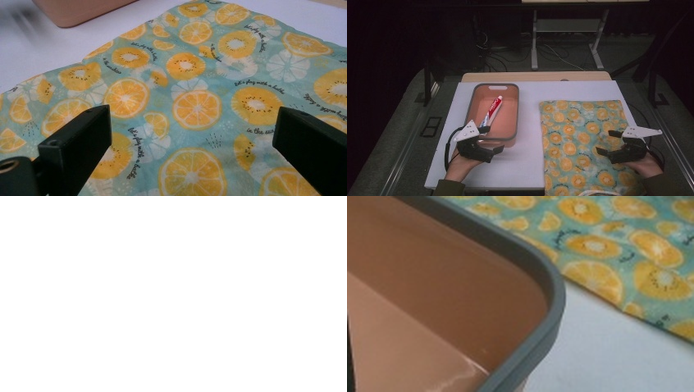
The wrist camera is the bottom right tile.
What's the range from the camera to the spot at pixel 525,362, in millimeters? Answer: 119
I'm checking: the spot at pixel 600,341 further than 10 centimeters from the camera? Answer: Yep
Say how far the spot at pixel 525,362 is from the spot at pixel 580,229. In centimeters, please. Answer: 25
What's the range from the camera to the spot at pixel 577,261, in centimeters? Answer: 29
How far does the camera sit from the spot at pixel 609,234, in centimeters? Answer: 35
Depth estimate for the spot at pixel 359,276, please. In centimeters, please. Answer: 25
